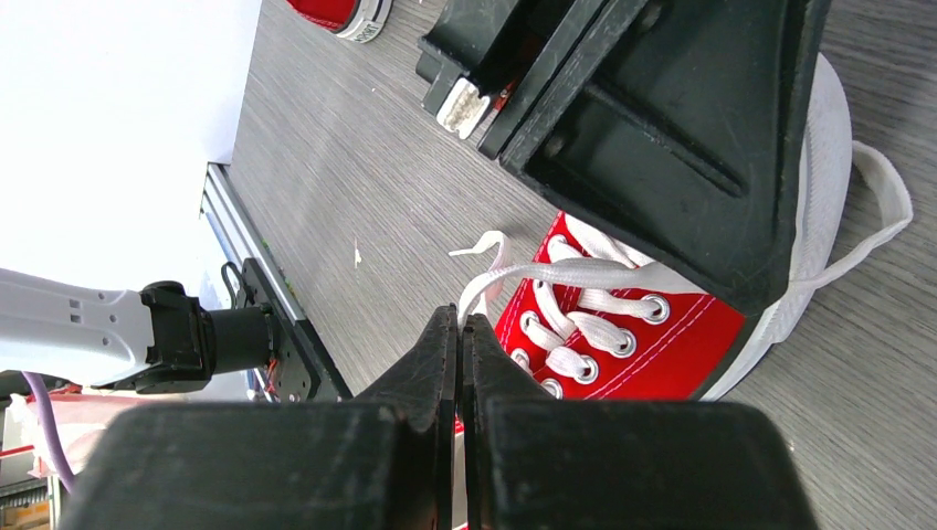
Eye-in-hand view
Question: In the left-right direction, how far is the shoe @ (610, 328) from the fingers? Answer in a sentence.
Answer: Lining my fingers up with the shoe @ (610, 328) takes a sideways move of 2.0 inches right.

